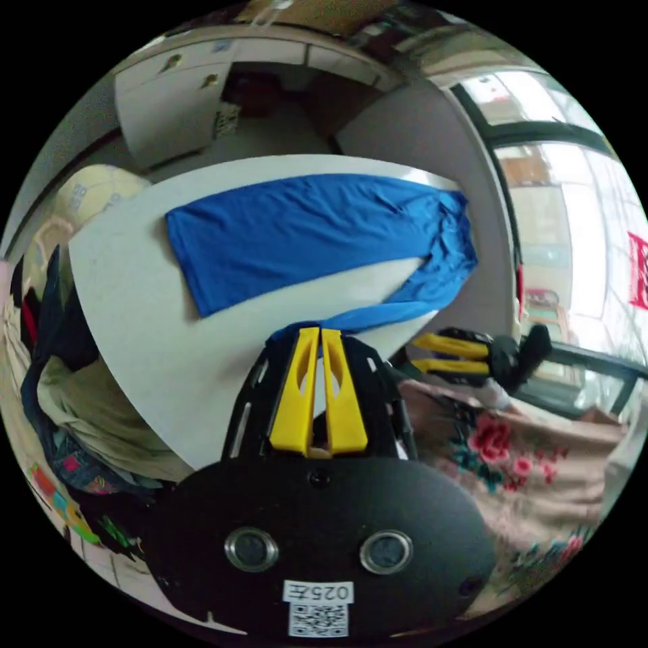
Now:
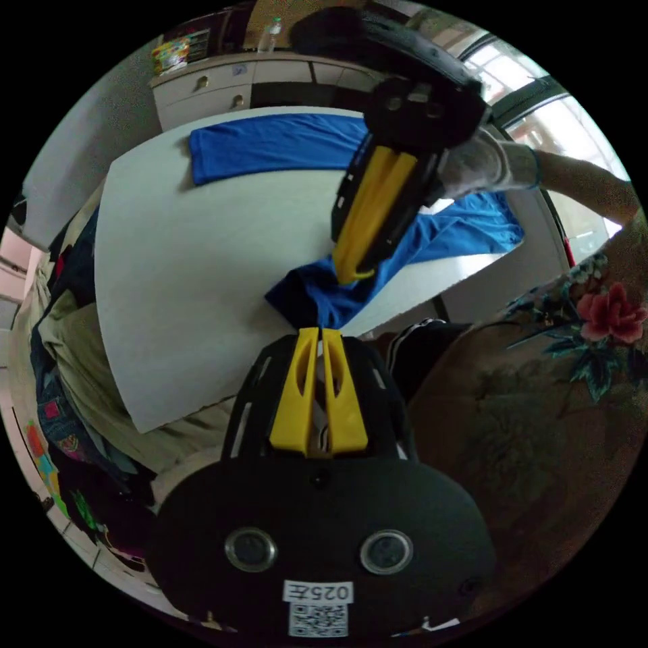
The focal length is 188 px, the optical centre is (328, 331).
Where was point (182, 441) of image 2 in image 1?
hidden
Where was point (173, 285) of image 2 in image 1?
[218, 406]
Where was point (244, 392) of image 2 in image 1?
on the gripper
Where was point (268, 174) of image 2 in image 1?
[267, 297]
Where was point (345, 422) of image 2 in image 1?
on the gripper
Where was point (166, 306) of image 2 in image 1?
[217, 419]
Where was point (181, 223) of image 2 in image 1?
[205, 359]
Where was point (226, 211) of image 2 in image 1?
[241, 346]
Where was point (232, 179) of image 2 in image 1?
[236, 307]
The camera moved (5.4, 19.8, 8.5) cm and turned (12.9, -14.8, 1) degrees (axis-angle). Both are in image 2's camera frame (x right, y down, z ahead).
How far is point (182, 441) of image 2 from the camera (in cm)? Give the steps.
Match in image 1: hidden, so can't triangulate
Depth ≈ 28.0 cm
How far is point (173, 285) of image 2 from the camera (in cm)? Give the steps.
Match in image 1: (218, 406)
Lens distortion: too large to triangulate
Depth ≈ 13.7 cm
